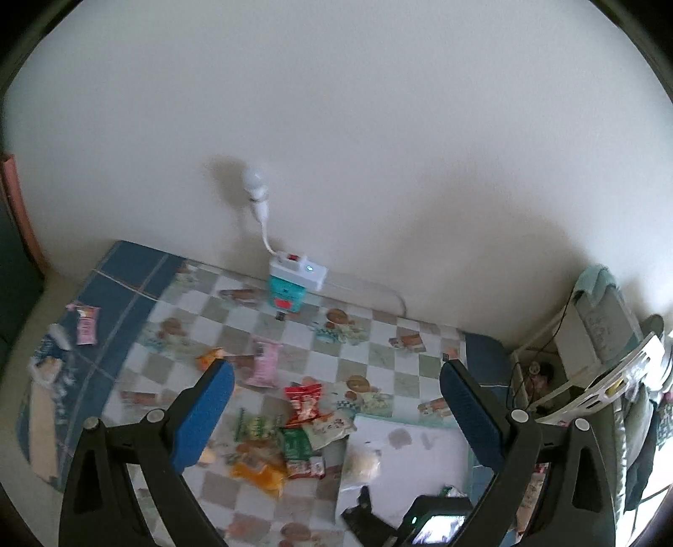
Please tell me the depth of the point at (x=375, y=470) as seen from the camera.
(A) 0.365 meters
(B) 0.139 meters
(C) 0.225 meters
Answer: A
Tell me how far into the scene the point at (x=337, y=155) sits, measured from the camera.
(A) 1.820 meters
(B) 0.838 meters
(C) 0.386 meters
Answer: C
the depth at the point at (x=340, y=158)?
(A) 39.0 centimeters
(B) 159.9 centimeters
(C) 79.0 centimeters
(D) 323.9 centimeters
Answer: A
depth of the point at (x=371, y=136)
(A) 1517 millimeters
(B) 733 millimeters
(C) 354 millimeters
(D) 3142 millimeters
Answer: C
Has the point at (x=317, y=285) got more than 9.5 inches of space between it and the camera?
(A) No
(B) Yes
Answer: B
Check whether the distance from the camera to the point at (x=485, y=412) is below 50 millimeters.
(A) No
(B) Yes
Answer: A
